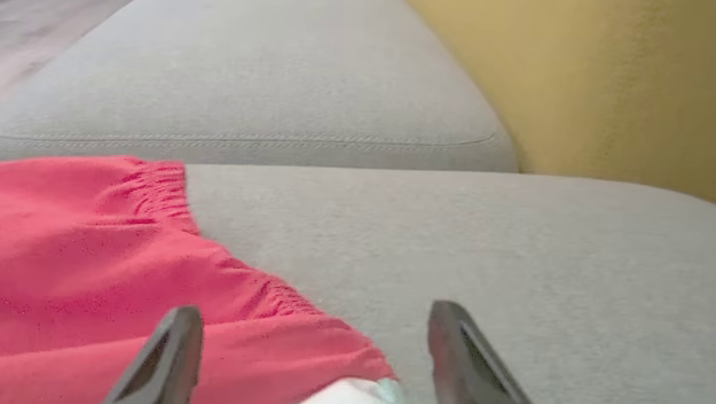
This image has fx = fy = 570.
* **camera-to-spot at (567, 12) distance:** 22.9 in
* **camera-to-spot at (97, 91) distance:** 22.6 in
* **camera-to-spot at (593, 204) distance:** 15.0 in
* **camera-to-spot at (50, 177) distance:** 10.6 in
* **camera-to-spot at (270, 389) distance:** 5.6 in
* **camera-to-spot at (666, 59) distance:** 19.8 in
